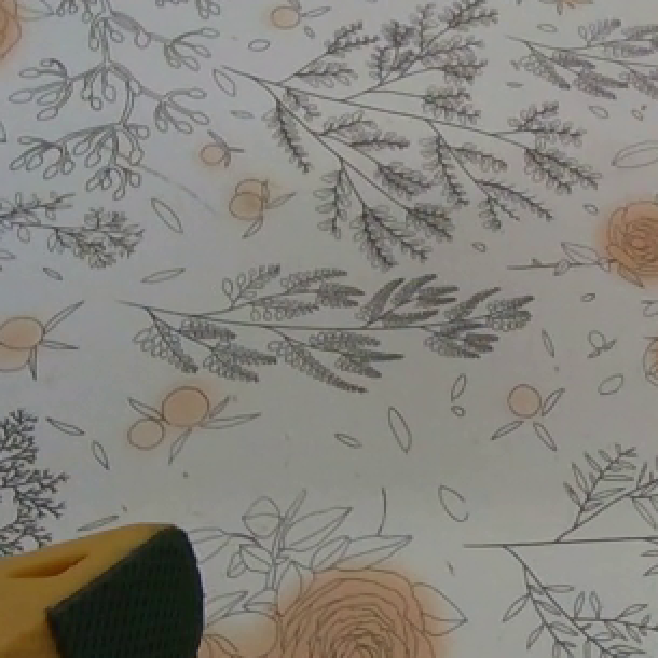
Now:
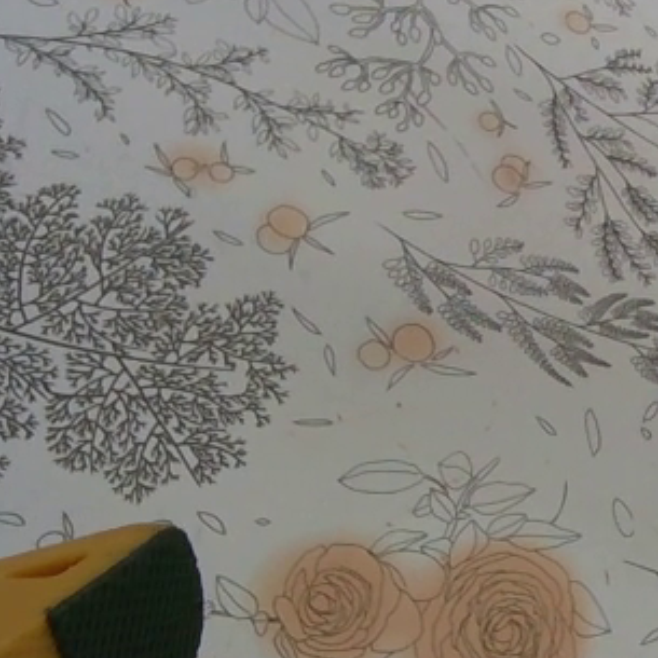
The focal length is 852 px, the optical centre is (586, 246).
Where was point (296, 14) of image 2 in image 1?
out of view
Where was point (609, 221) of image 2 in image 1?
[367, 210]
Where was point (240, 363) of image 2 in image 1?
[5, 492]
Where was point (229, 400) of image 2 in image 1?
[2, 532]
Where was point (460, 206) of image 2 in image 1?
[202, 251]
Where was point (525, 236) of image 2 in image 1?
[279, 257]
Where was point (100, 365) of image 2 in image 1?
out of view
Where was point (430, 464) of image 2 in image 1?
[234, 522]
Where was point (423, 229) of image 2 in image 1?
[168, 289]
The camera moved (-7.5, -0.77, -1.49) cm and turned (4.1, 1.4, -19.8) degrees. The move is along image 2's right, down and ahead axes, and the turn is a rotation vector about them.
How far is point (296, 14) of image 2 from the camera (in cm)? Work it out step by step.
Match in image 1: out of view, so can't triangulate
Depth by eye: about 26.0 cm
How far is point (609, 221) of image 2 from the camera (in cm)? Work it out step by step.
Match in image 1: (367, 210)
Lens distortion: small
Without the rotation = (367, 210) rotated by (-4.1, -1.4, 19.8) degrees = (361, 194)
Parallax in x = 361 - 609 = -248 px
Pixels from centre = 361 - 586 = -225 px
Depth = (focal length * move right - pixels from centre * move ahead) / parallax = (852 * (-7.5) - (-225) * (-1.49)) / (-248) = (-6390 - 335.25) / (-248) = -6725.25 / (-248) = 27.1 cm
